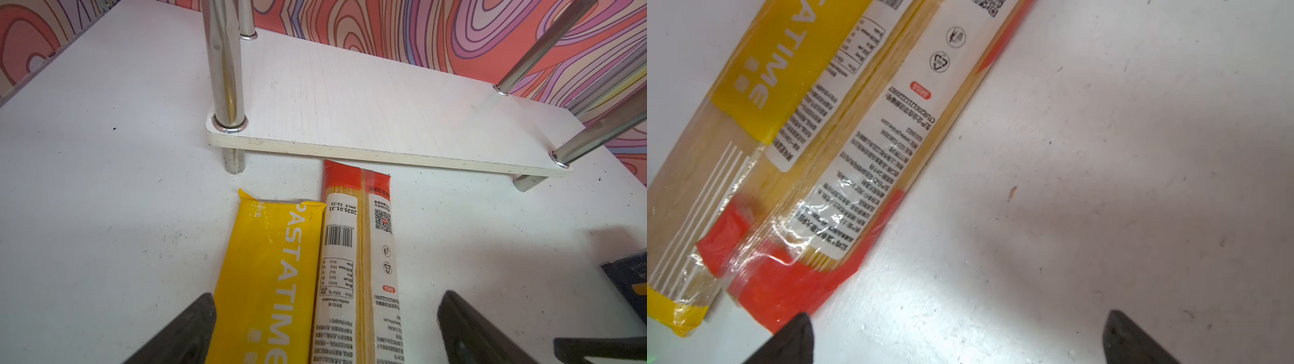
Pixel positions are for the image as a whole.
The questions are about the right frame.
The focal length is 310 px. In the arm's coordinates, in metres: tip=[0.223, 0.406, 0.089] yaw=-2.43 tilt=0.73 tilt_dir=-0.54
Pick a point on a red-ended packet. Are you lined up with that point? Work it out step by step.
Red-ended packet: pixel (912, 82)
Spot straight below the gripper: (988, 282)
Offset right in the picture: about -0.034 m
Offset up in the picture: about 0.100 m
Picture right, in the arm's axes = (cos(yaw), sin(yaw)) = (cos(-2.43), sin(-2.43)) = (-0.757, -0.653)
Picture up, in the arm's axes = (-sin(yaw), cos(yaw)) = (0.653, -0.757)
Move = offset right * picture right + offset up * picture up = -0.034 * (-0.757, -0.653) + 0.100 * (0.653, -0.757) = (0.091, -0.053) m
Target = tip + move = (0.223, 0.406) + (0.091, -0.053) = (0.314, 0.353) m
Distance to move = sqrt(0.091^2 + (-0.053)^2) = 0.105 m
Lined up (within 0.02 m)? 0.105 >= 0.02, so no
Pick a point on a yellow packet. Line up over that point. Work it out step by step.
Yellow packet: pixel (797, 20)
Spot straight below the gripper: (988, 282)
Offset right in the picture: about -0.111 m
Offset up in the picture: about 0.146 m
Picture right, in the arm's axes = (cos(yaw), sin(yaw)) = (cos(-2.43), sin(-2.43)) = (-0.757, -0.653)
Picture up, in the arm's axes = (-sin(yaw), cos(yaw)) = (0.653, -0.757)
Move = offset right * picture right + offset up * picture up = -0.111 * (-0.757, -0.653) + 0.146 * (0.653, -0.757) = (0.179, -0.038) m
Target = tip + move = (0.223, 0.406) + (0.179, -0.038) = (0.402, 0.368) m
Distance to move = sqrt(0.179^2 + (-0.038)^2) = 0.183 m
Lined up before moving (within 0.02 m)? 0.183 >= 0.02, so no
